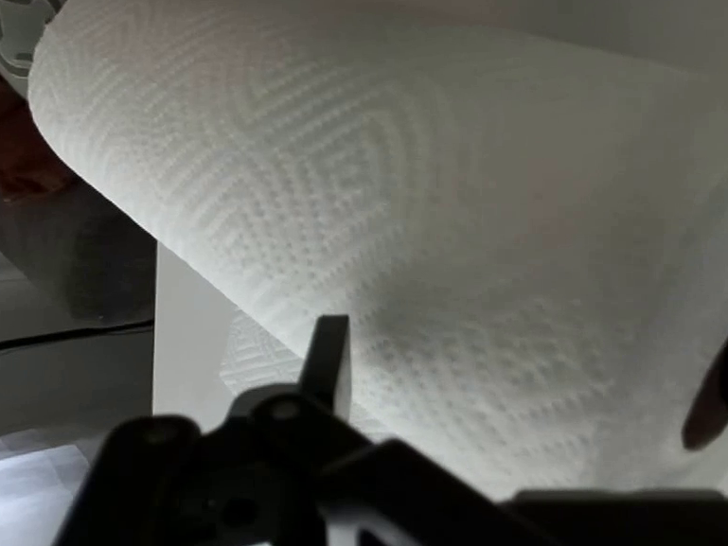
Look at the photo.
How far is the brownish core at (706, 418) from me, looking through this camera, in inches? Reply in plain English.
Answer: 6.4 in, roughly.
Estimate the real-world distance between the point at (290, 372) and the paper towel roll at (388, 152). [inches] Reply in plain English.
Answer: Roughly 10.6 in in a straight line.
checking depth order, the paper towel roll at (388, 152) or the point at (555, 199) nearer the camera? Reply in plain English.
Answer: The nearer one is the point at (555, 199).
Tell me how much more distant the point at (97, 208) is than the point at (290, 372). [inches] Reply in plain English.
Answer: Looks like 28.2 in.
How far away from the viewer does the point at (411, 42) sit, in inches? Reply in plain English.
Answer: That's 7.1 in.
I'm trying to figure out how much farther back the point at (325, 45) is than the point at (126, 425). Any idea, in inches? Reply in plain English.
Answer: 3.2 in.
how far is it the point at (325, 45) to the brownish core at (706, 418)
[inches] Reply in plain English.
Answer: Straight line: 5.4 in.
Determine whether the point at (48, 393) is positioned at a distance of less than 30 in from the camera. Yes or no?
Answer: no
